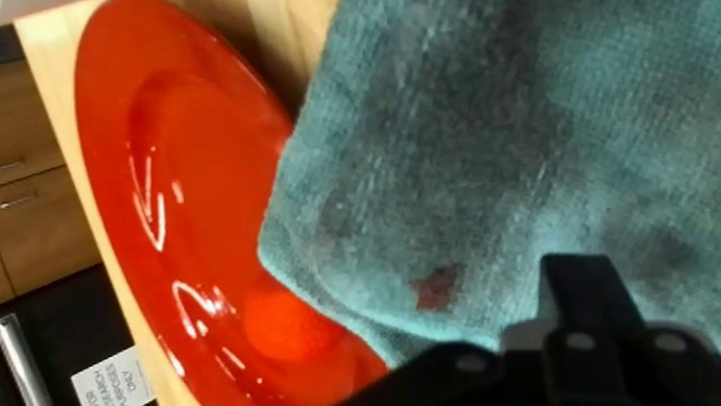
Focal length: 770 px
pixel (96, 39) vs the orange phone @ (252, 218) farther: not in view
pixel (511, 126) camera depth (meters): 0.168
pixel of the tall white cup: no tall white cup visible
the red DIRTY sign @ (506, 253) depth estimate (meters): not found
